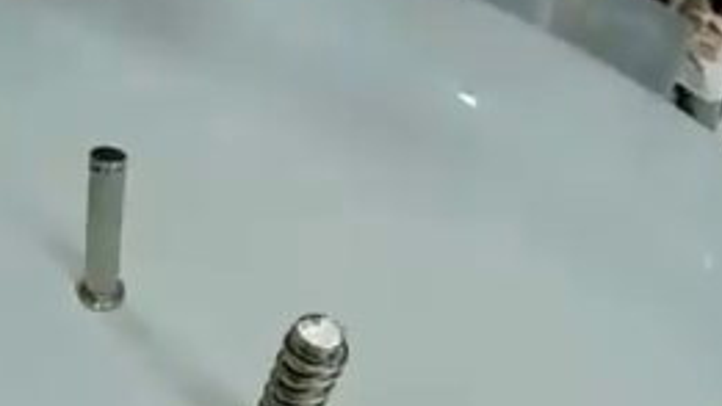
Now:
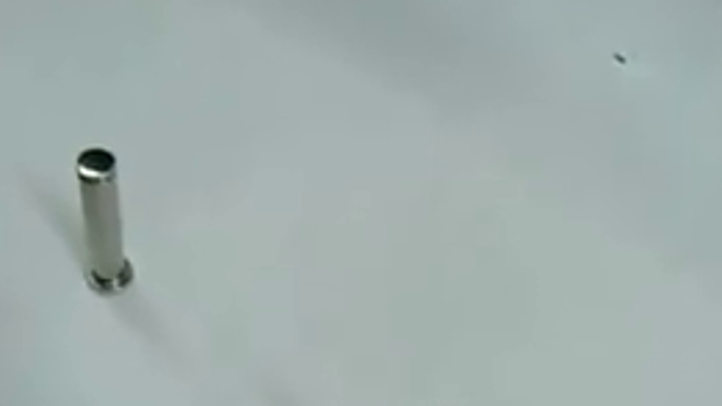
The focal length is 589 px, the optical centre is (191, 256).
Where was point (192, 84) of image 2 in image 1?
[60, 71]
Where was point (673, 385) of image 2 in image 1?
[453, 283]
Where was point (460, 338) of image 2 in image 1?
[216, 213]
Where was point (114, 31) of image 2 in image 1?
[17, 42]
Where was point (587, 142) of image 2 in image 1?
[401, 134]
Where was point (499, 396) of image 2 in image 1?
[243, 250]
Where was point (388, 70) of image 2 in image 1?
[223, 77]
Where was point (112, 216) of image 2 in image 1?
out of view
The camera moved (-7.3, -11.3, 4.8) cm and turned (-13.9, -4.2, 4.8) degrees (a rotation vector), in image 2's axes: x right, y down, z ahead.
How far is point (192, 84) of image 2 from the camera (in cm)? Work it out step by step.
Match in image 1: (60, 71)
Lens distortion: too large to triangulate
Depth by eye ≈ 28.0 cm
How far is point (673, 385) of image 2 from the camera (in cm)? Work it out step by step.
Match in image 1: (453, 283)
Lens distortion: too large to triangulate
Depth by eye ≈ 18.5 cm
